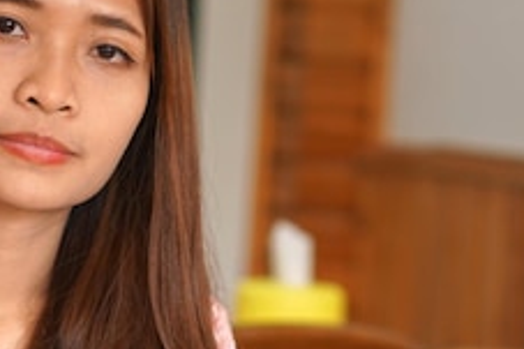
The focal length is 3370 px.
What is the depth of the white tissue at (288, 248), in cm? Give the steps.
Edge pixels: (290, 220), (290, 285)
True span ≈ 6.2 cm
Apparent span = 285 - 220 = 65 px
Distance = focal length · true span / apparent span = 3370 · 6.2 / 65 = 321.4 cm
